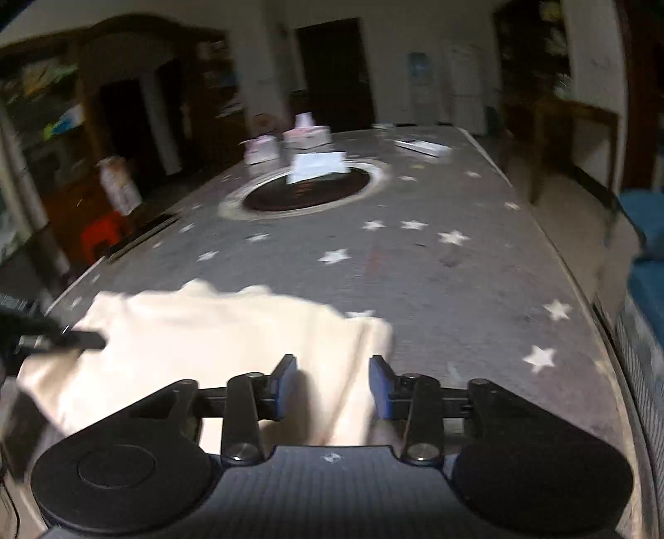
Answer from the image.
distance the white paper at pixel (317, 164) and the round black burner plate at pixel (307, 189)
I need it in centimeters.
13.4 centimetres
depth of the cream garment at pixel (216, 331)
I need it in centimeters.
20.7 centimetres
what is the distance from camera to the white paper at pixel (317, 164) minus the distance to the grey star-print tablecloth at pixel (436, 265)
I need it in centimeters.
35.4 centimetres
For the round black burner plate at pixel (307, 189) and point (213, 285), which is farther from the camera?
The round black burner plate at pixel (307, 189)
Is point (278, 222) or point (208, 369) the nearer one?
Point (208, 369)
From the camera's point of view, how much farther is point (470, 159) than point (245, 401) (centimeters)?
45.7 centimetres
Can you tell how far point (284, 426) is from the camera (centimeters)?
13.7 centimetres
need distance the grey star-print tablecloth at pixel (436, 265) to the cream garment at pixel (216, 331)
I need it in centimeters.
19.2 centimetres
